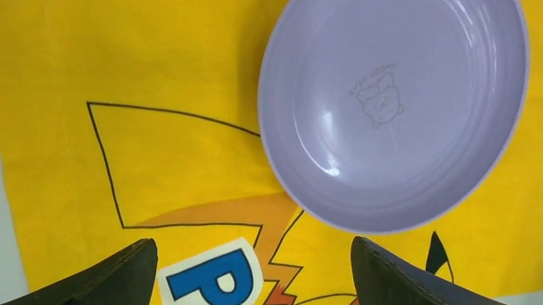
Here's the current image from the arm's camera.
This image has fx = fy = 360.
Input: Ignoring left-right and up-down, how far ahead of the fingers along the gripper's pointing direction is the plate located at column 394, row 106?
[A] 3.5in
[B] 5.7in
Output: B
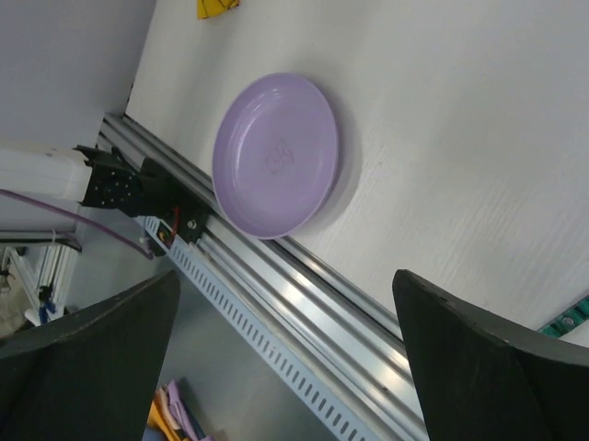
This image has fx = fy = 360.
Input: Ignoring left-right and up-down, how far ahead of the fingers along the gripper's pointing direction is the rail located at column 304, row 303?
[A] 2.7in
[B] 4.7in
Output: B
